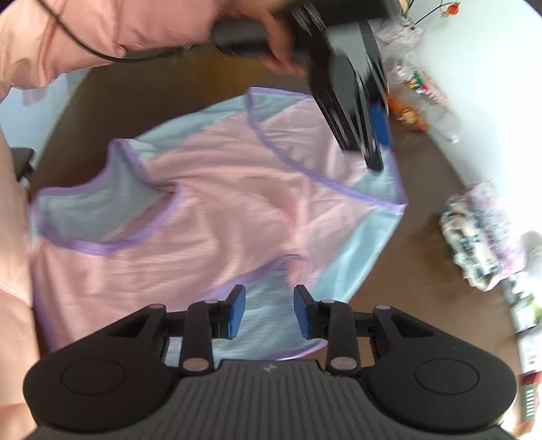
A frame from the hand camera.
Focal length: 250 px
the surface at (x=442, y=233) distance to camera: 34 cm.
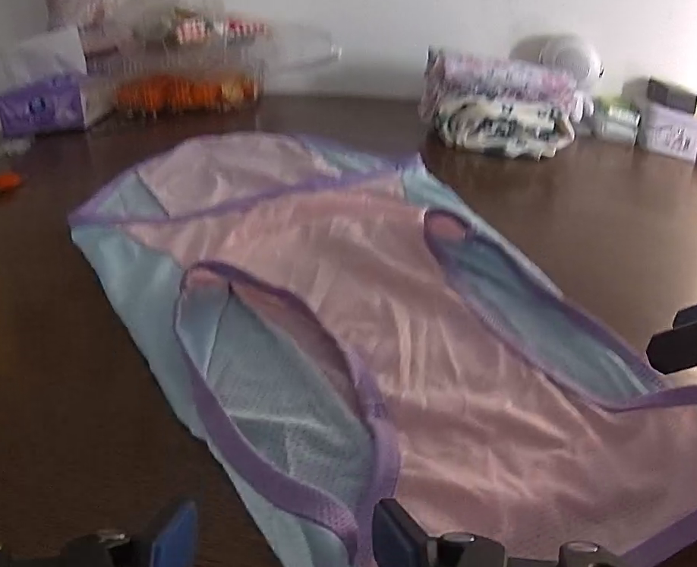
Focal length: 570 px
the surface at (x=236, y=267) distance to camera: 32 cm.
